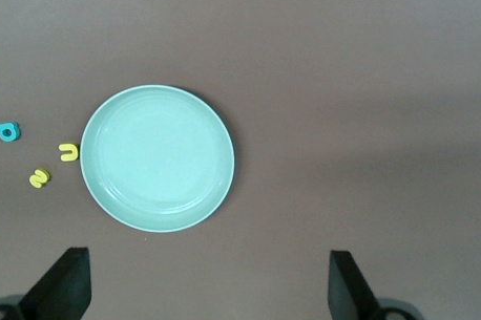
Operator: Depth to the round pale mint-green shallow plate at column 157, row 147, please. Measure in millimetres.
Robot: about 538 millimetres
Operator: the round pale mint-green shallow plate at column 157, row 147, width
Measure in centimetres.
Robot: about 19.7 centimetres
